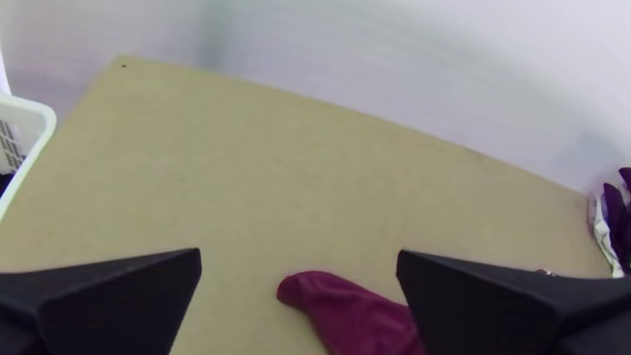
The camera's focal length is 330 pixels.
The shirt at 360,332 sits 272 mm from the camera.
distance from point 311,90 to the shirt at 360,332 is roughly 413 mm
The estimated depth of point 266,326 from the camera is 269 mm.
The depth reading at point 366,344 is 267 mm.
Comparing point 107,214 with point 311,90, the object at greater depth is point 311,90.
